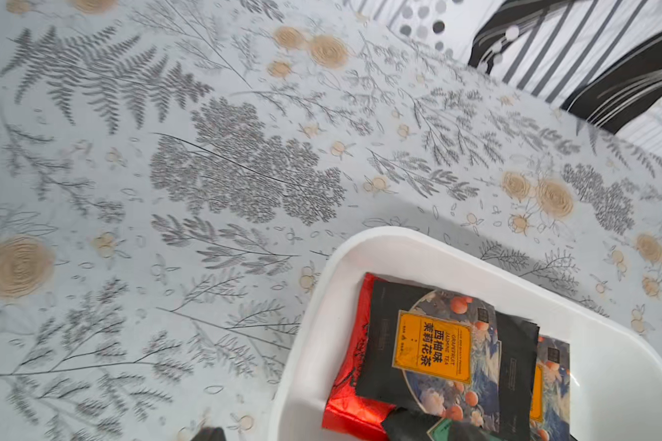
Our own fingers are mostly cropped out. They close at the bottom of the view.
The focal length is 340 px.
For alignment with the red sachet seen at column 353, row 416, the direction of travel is right.
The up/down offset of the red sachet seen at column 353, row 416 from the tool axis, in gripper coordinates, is 10.2 centimeters down.
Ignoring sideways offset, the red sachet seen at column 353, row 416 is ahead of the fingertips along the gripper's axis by 8.8 centimeters.
